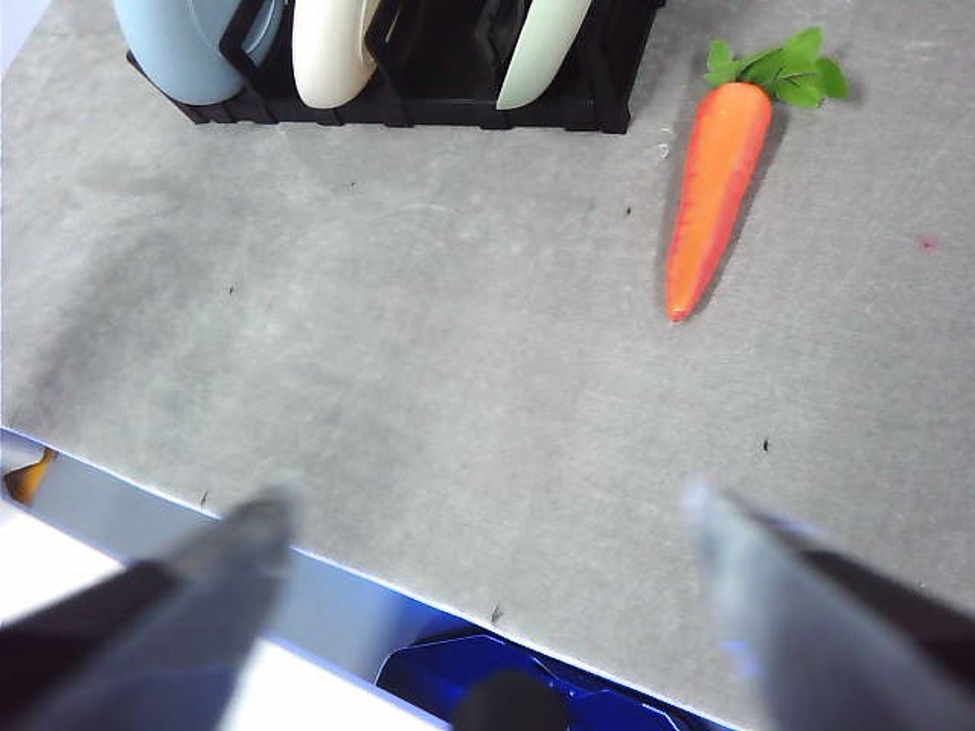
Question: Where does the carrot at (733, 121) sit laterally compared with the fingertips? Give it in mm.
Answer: 129 right

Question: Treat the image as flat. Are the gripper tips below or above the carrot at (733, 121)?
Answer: Below.

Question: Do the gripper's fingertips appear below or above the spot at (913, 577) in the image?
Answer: Above.

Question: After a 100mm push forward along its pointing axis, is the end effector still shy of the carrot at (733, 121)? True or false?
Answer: True.

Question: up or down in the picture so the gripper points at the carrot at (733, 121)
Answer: up

